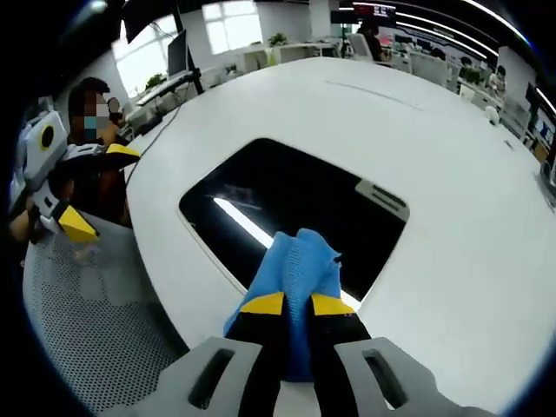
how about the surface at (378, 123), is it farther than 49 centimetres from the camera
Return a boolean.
False
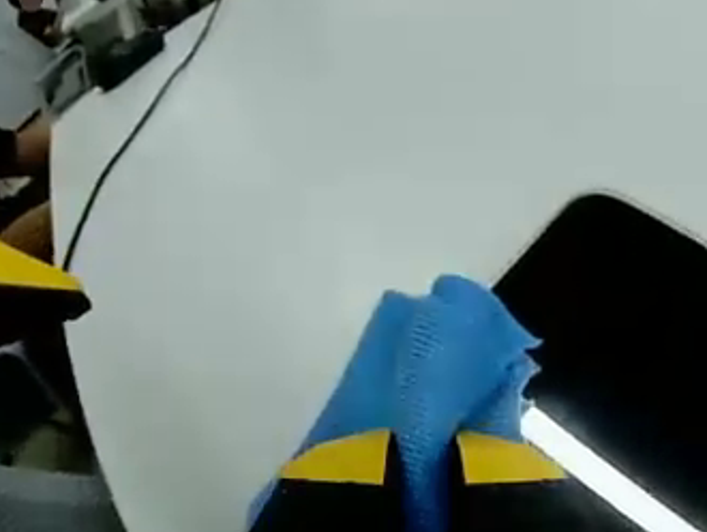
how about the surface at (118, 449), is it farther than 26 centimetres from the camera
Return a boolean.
False
